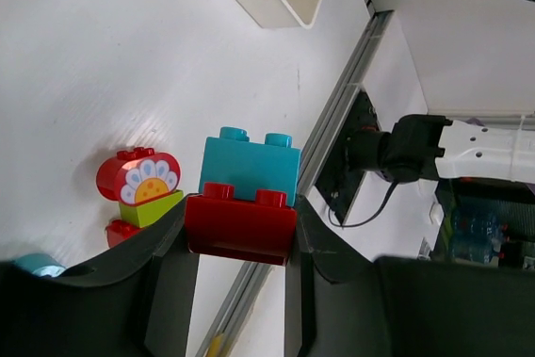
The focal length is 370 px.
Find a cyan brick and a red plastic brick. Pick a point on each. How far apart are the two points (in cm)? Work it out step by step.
Cyan brick: at (250, 169), depth: about 12.1 cm
Red plastic brick: at (238, 227), depth: about 10.8 cm
Offset across the image: about 1.7 cm
Depth offset = 12.1 - 10.8 = 1.3 cm
Total distance = sqrt(offset across the image^2 + depth offset^2) = sqrt(1.7^2 + 1.3^2) = 2.1 cm
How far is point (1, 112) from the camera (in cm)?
25.2
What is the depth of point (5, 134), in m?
0.255
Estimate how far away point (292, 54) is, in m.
0.480
